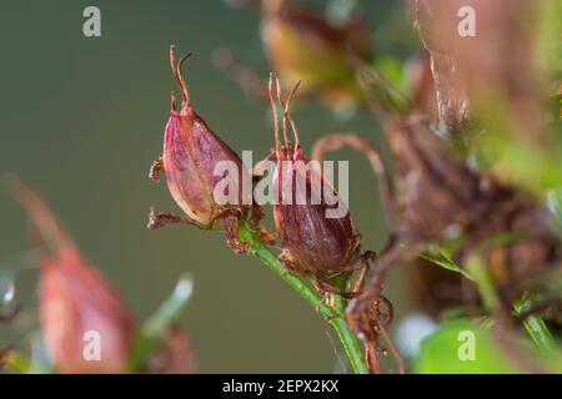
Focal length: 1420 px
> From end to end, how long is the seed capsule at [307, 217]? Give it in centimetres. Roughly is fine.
1cm.
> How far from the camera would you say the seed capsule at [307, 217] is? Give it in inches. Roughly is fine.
3in.
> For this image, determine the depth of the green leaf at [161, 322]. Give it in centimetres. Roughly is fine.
7cm.
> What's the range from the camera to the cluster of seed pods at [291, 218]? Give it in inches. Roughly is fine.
3in.
